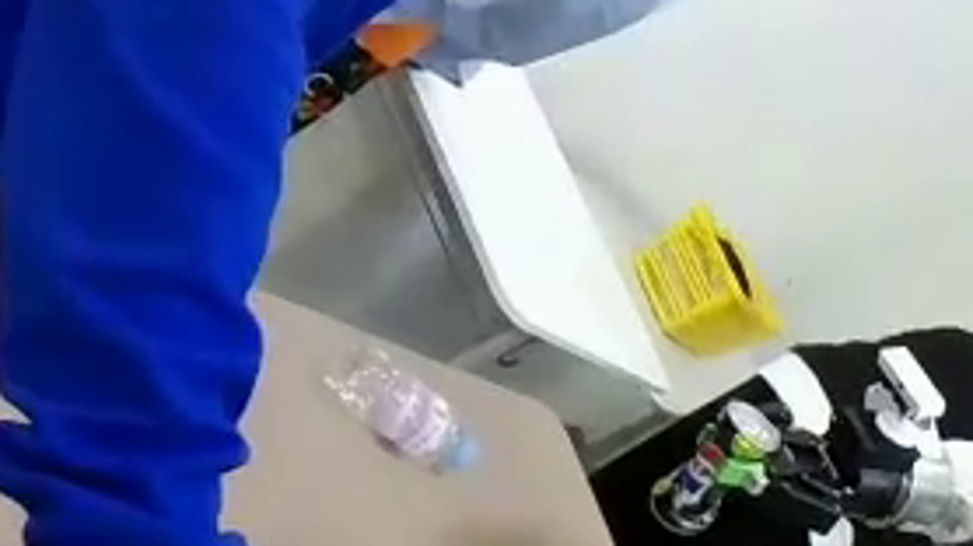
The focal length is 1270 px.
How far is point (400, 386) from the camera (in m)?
1.022
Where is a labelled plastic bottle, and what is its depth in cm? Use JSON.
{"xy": [379, 393], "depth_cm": 101.5}
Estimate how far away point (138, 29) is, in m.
0.470
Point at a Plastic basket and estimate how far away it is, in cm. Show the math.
Pixel: (701, 281)
Edges: (662, 235), (741, 346)
Span in pixels = √((741 − 662)² + (346 − 235)²) = 136 px
Real span ≈ 28.0 cm
Distance = focal length × real span ÷ span in pixels = 1270 × 28.0 ÷ 136 = 261.5 cm
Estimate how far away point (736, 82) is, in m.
2.868
